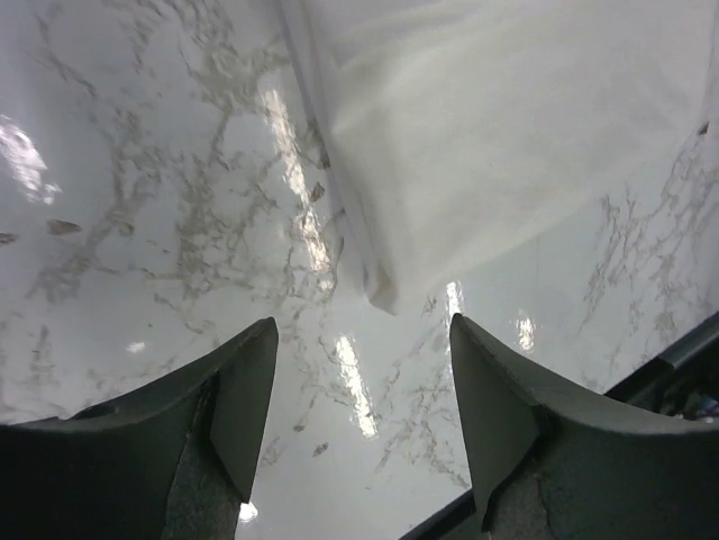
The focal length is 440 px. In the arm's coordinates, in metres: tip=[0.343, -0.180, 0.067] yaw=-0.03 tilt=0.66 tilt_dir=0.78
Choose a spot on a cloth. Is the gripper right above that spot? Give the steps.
Cloth: pixel (475, 118)
Going straight down, the gripper lands at: (299, 266)
Gap right in the image ≈ 0.080 m
Gap up in the image ≈ 0.060 m
Image right, in the arm's axes = (cos(yaw), sin(yaw)) = (cos(-0.03), sin(-0.03)) = (1.000, -0.030)
Image up, in the arm's axes = (-sin(yaw), cos(yaw)) = (0.030, 1.000)
Move = gap right × image right + gap up × image up = 0.080 × (1.000, -0.030) + 0.060 × (0.030, 1.000) = (0.082, 0.058) m
Target = tip + move = (0.343, -0.180) + (0.082, 0.058) = (0.425, -0.122) m
Length of the move = √(0.082² + 0.058²) = 0.100 m
Lined up (within 0.02 m)? 0.100 ≥ 0.02, so no
